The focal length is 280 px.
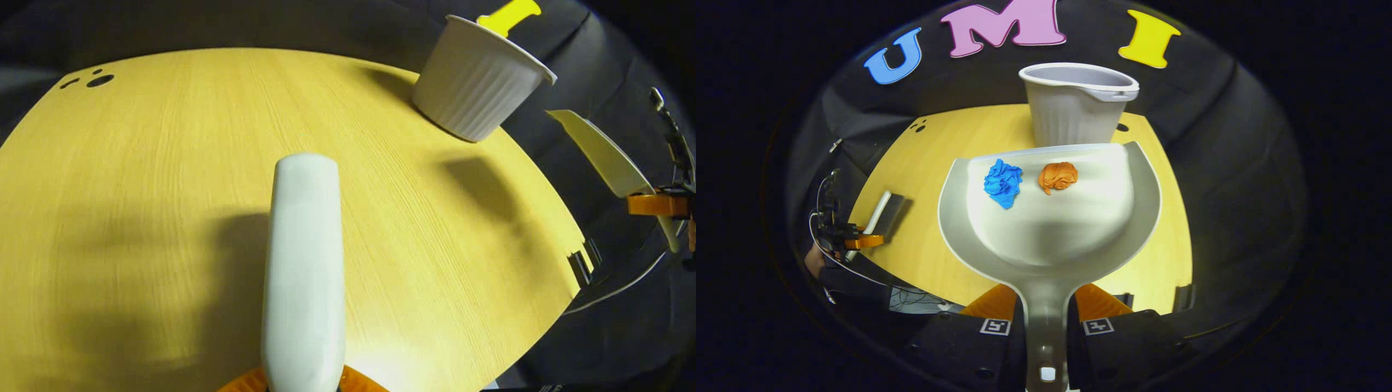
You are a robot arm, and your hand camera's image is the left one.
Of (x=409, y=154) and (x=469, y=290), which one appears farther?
(x=409, y=154)

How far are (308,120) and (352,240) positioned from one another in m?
0.191

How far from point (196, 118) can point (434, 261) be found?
1.041 feet

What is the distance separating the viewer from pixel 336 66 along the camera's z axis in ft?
1.710

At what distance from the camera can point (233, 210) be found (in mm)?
212

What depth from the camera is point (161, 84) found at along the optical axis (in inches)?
12.28

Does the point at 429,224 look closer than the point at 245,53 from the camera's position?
Yes

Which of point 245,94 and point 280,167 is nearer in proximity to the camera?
point 280,167

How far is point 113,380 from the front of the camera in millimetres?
85

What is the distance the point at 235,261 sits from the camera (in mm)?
183

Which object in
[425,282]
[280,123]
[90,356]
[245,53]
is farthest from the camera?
[245,53]

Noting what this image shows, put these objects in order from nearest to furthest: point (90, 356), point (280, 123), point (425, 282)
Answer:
point (90, 356) < point (425, 282) < point (280, 123)

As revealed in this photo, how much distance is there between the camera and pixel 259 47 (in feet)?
1.664

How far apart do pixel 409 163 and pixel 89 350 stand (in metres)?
0.395

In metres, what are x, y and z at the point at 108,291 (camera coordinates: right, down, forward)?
(-0.169, 0.070, 0.126)

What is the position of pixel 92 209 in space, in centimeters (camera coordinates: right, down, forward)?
(-21.9, 0.0, 15.9)

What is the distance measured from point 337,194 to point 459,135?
40.5 centimetres

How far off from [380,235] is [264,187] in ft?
0.385

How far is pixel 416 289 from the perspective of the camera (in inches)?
8.78

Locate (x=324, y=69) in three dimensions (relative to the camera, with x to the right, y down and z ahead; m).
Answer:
(-0.034, -0.285, 0.487)

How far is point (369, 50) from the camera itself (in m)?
0.608

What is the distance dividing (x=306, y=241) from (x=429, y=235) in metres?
0.191

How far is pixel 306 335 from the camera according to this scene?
88 mm
